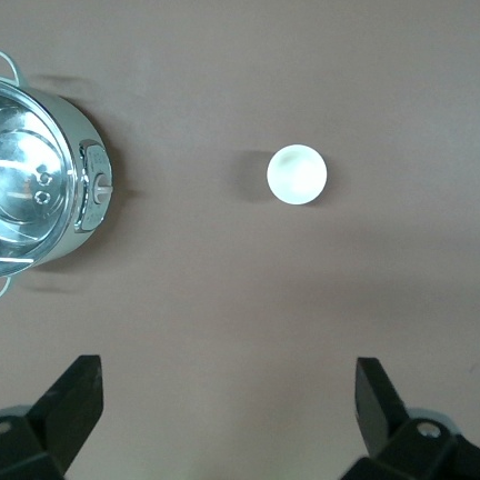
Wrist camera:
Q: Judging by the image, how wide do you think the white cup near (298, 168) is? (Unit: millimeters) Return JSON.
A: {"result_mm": 77}
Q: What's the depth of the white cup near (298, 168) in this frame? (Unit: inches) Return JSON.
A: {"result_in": 23.0}
